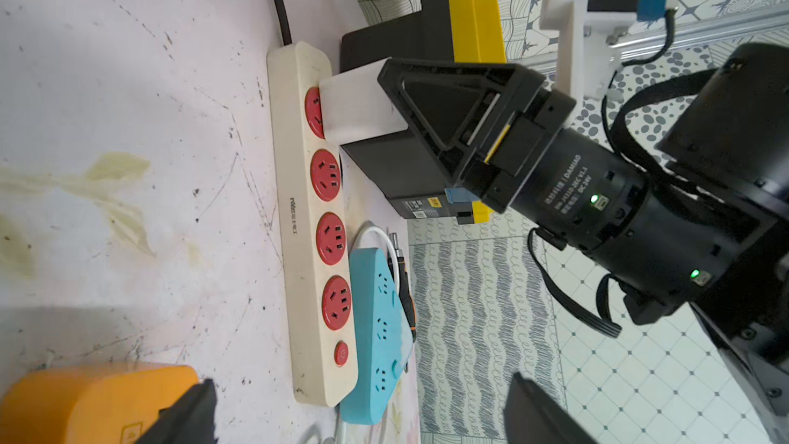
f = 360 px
Were the cream power strip near (x=306, y=231) and the orange strip near (x=78, y=420) swapped, would the camera then see the orange strip near (x=78, y=420) to the left or right of the cream power strip near (x=306, y=231)? right
If the arm drove the camera straight at either of the orange strip near (x=78, y=420) or the cream power strip near (x=306, y=231) at the same speed, which would leave less time to stop before impact? the orange strip
If one person said the orange strip near (x=78, y=420) is left of the cream power strip near (x=306, y=231) and another said the cream power strip near (x=306, y=231) is left of the orange strip near (x=78, y=420), which claim would be wrong, the second claim or the first claim? the second claim
